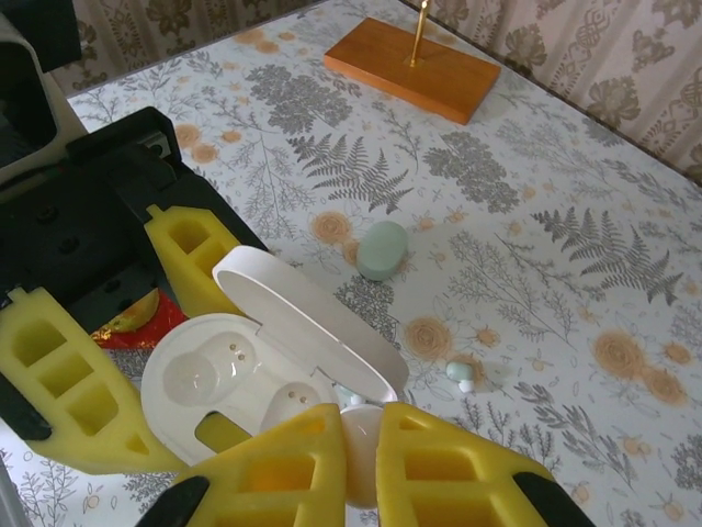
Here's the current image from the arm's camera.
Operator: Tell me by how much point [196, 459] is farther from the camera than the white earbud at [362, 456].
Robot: roughly 29 mm
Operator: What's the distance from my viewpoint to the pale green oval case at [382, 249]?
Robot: roughly 397 mm
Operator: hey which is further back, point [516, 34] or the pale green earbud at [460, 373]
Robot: point [516, 34]
